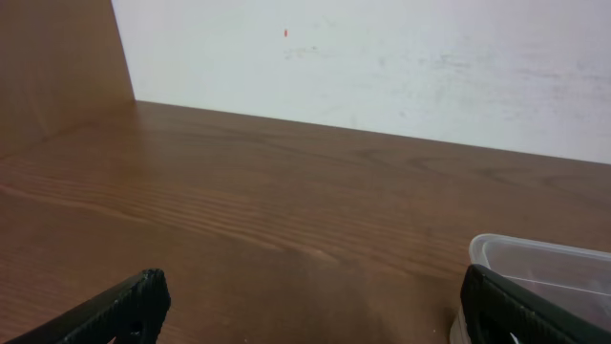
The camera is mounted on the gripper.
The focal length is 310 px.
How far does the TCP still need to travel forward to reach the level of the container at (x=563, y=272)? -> 8.6 centimeters
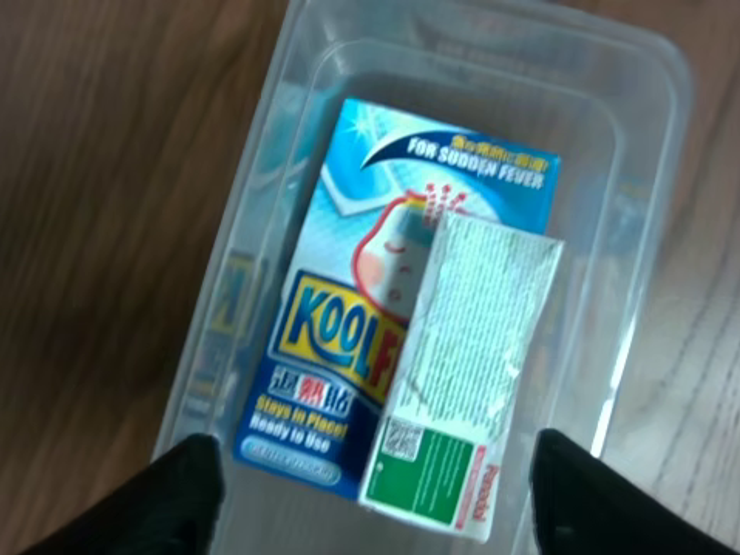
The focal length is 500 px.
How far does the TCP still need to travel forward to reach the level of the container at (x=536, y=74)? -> 21.0 centimeters
